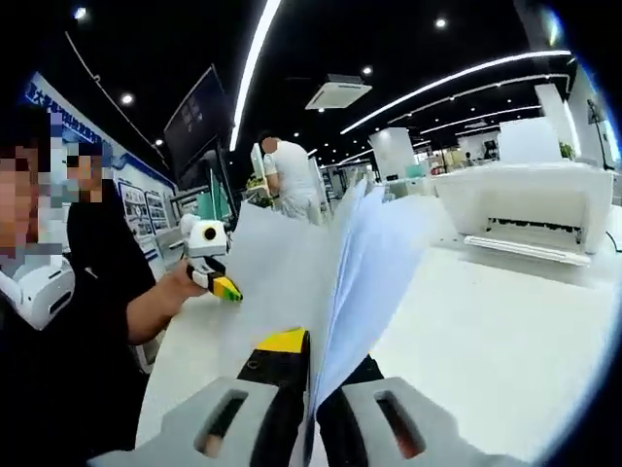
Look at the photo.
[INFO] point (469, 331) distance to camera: 14.7 cm
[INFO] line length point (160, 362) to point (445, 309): 40.5 cm
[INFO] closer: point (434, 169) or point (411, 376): point (411, 376)
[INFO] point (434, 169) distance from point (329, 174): 261.8 cm
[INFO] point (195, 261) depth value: 30.8 cm
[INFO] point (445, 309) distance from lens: 19.7 cm
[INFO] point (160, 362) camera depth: 20.3 cm
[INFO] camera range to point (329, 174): 506.1 cm
